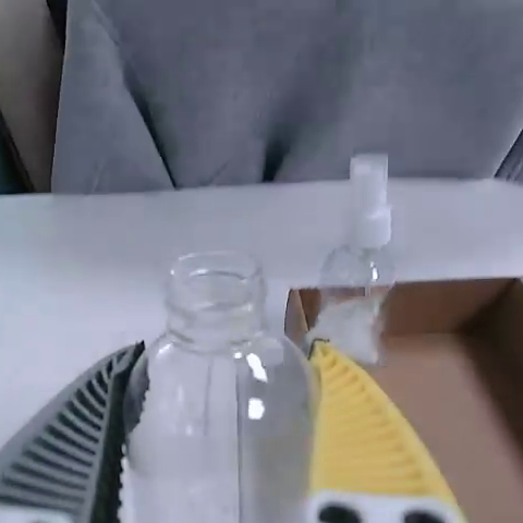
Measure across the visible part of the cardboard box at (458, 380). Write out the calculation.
True size ≈ 12.9 cm
Edges: (458, 280), (458, 499)
Size in the image = 499 - 280 = 219 px
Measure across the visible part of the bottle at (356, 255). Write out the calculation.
True size ≈ 3.3 cm
Edges: (333, 250), (393, 263)
Size in the image = sqrt((393 - 333)^2 + (263 - 250)^2) = 61 px
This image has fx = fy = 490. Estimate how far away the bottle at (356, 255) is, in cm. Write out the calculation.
Distance = focal length * true size / size in the image = 490 * 3.3 / 61 = 26.5 cm
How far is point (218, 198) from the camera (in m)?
0.46
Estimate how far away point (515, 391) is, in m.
0.31
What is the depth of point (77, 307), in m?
0.37
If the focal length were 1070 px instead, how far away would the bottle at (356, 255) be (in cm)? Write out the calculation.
Distance = focal length * true size / size in the image = 1070 * 3.3 / 61 = 57.9 cm
